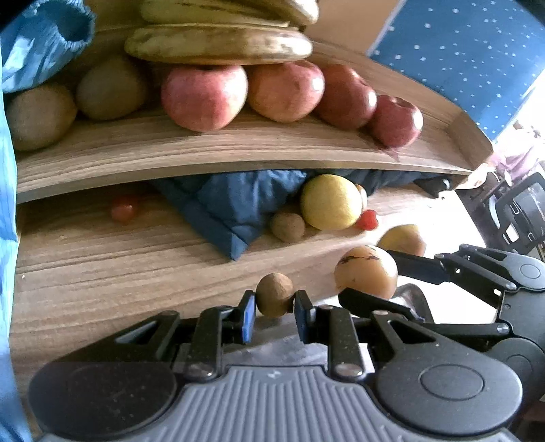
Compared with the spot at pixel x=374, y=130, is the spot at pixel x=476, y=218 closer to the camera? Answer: no
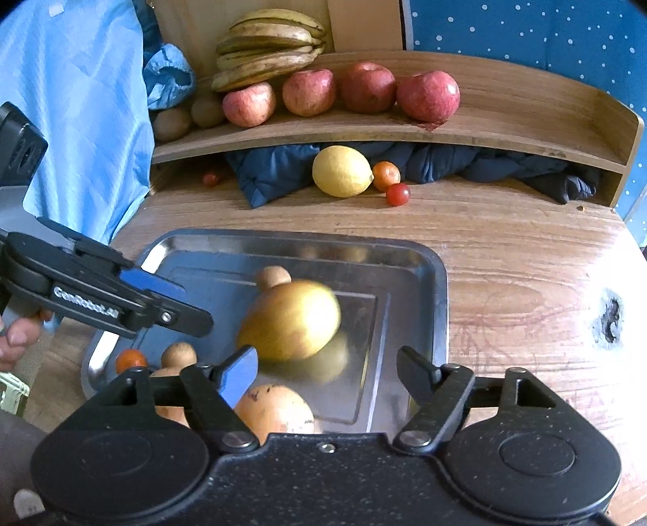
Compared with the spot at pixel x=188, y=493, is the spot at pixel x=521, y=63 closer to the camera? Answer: no
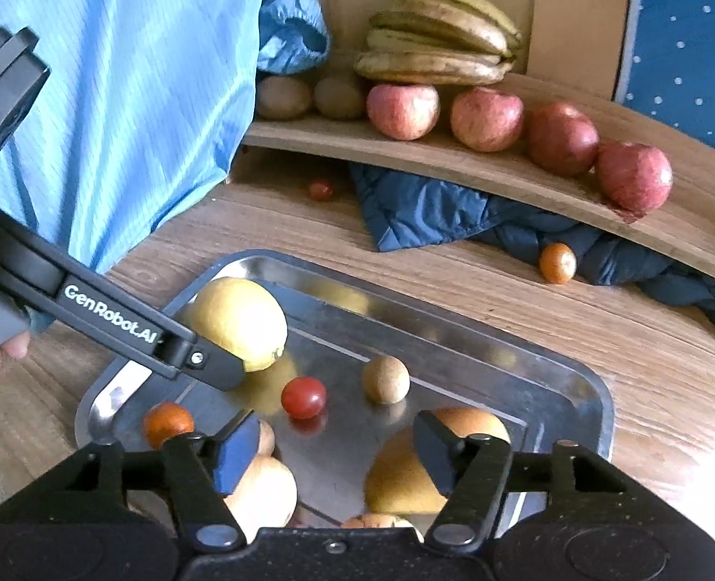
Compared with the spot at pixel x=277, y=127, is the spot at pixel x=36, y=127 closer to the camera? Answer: yes
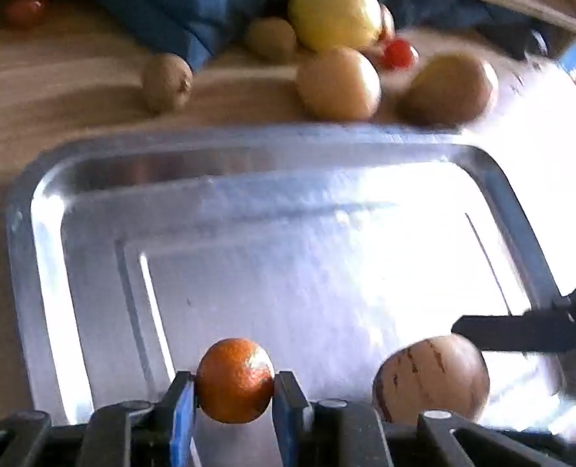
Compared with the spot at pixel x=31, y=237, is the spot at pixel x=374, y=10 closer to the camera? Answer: no
